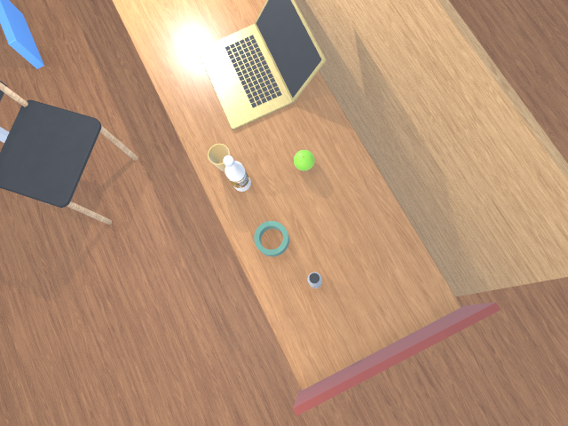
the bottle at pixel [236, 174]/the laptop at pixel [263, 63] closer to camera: the bottle
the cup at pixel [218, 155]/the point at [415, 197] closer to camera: the cup at pixel [218, 155]
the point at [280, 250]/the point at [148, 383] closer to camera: the point at [280, 250]
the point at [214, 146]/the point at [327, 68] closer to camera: the point at [214, 146]
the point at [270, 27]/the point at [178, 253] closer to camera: the point at [270, 27]
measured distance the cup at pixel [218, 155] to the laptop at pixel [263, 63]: 0.38 m
